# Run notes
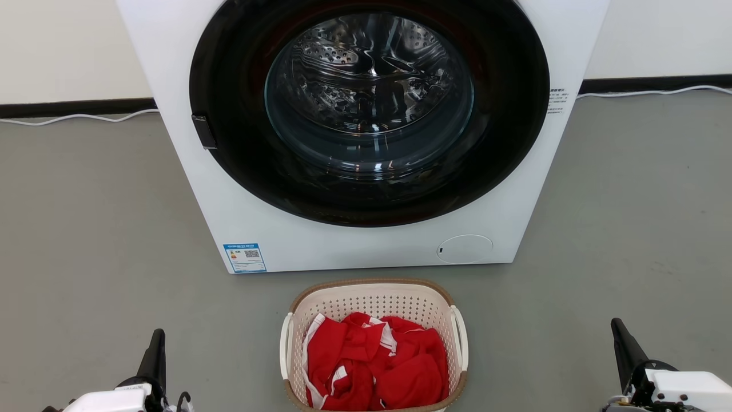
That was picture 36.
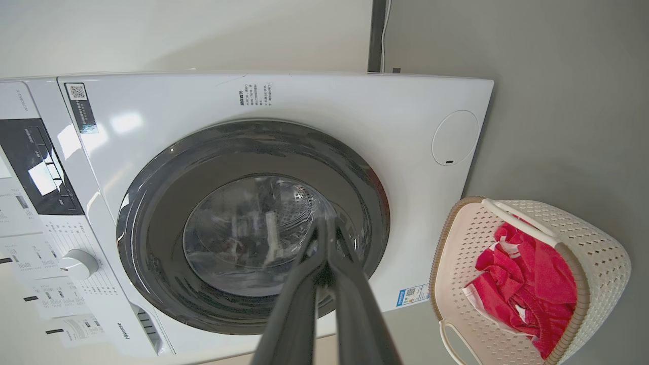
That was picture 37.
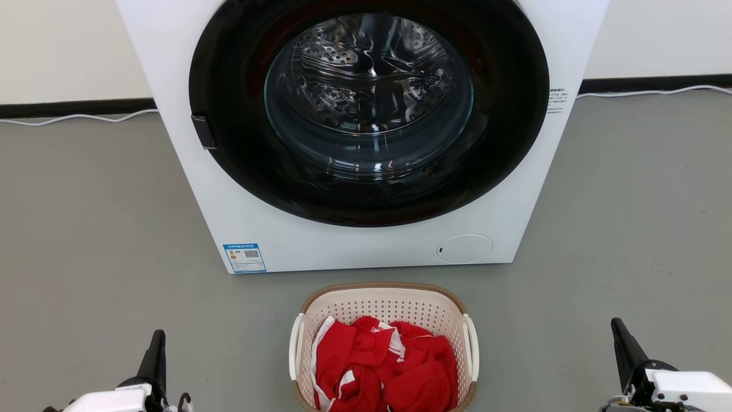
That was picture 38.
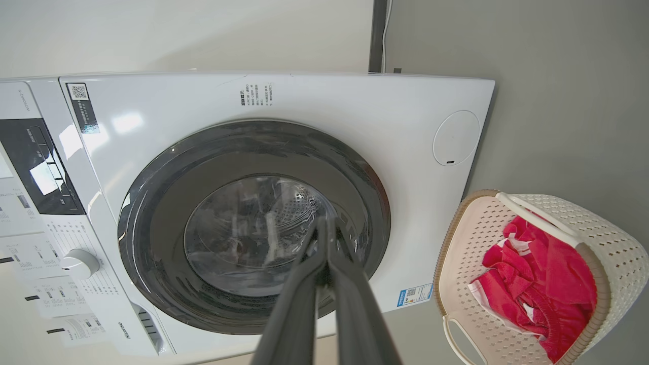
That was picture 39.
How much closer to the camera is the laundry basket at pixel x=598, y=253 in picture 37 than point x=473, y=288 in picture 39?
0.224 metres.
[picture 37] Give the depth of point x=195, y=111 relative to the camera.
~0.387 metres.
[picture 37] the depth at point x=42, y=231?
~0.446 metres.
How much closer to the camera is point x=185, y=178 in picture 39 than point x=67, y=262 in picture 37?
0.099 metres.
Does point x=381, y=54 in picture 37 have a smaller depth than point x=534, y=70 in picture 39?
Nope.
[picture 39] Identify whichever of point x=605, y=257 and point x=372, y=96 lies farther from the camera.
Point x=372, y=96.
